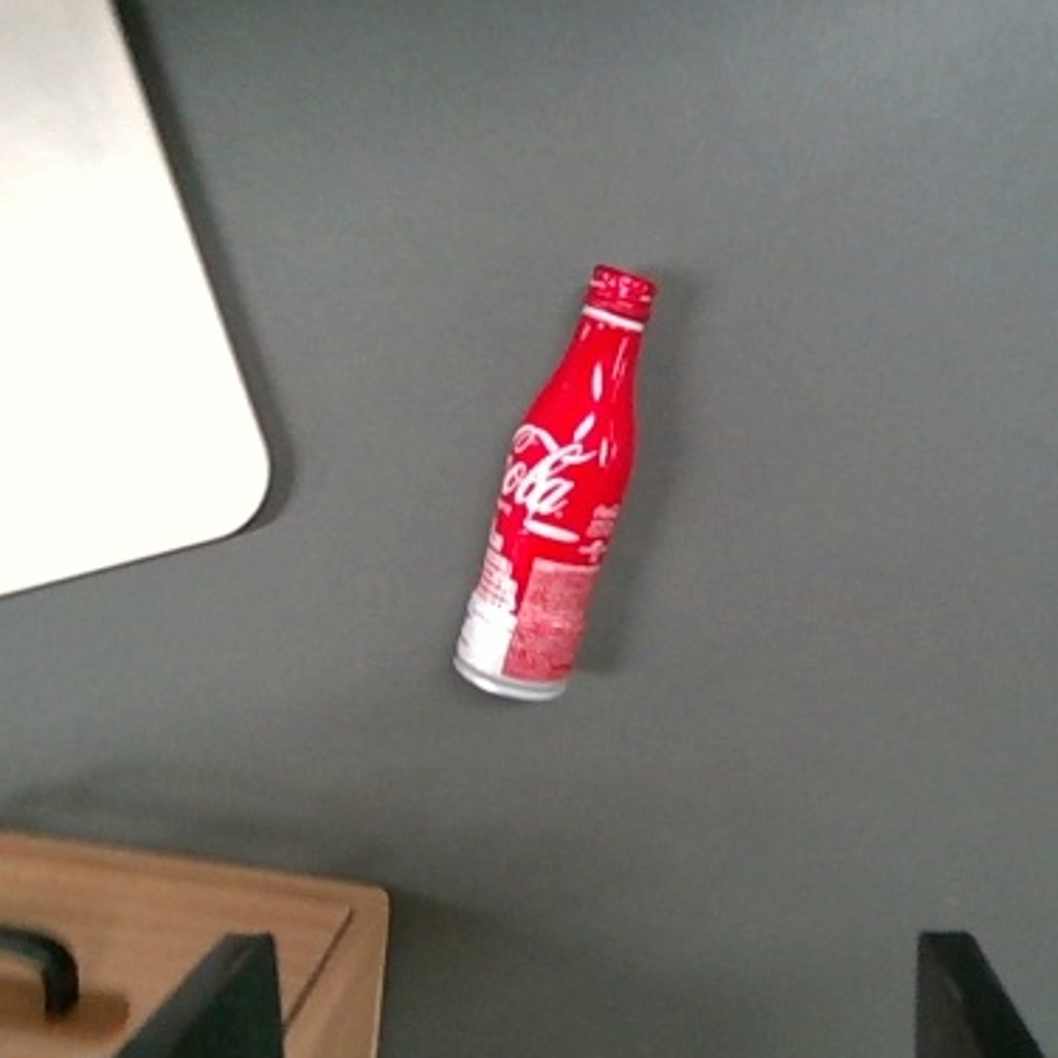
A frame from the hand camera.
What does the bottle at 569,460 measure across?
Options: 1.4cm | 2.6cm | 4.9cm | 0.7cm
4.9cm
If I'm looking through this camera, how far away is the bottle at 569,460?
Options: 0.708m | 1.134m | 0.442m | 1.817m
0.442m
